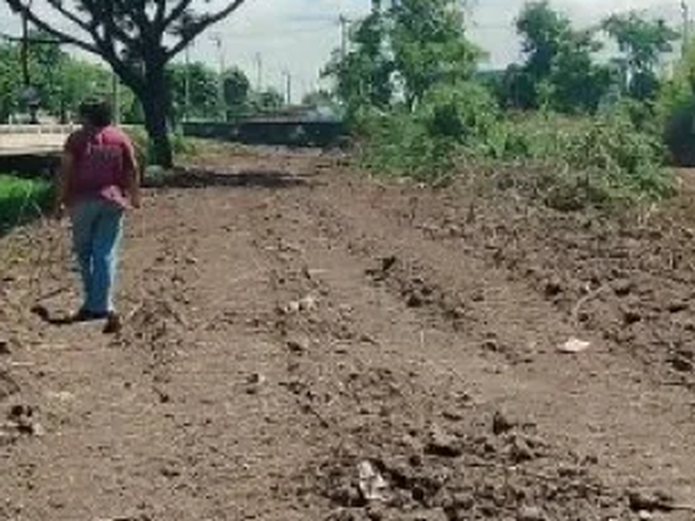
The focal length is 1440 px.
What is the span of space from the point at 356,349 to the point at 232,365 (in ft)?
2.66

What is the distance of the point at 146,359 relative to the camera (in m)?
8.93

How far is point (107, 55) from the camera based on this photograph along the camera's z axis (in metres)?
32.0

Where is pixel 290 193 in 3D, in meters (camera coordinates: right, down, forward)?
(-1.03, -1.21, 26.06)

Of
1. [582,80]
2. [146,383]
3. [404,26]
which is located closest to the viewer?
[146,383]

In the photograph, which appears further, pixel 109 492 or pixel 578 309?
pixel 578 309

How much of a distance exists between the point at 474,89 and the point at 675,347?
27.7 metres

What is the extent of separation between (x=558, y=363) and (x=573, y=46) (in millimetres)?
59907

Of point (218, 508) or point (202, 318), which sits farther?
point (202, 318)

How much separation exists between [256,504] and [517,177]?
18.4 meters

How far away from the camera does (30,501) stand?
19.5 ft

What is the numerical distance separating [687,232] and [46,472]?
38.8 ft

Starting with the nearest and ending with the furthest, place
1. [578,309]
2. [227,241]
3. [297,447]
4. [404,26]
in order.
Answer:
[297,447] < [578,309] < [227,241] < [404,26]

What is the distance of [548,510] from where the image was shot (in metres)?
5.39

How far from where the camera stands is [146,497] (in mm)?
5941

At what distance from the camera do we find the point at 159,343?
941 centimetres

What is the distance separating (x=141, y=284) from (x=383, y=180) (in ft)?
60.5

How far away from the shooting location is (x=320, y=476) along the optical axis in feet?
19.7

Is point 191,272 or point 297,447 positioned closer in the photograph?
point 297,447

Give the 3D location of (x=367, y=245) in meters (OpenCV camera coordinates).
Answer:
(0.22, -0.17, 15.78)

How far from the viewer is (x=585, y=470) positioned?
19.4ft

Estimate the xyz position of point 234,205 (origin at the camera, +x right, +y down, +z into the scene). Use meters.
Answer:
(-1.82, -0.90, 23.19)

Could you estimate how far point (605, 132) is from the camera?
24214mm
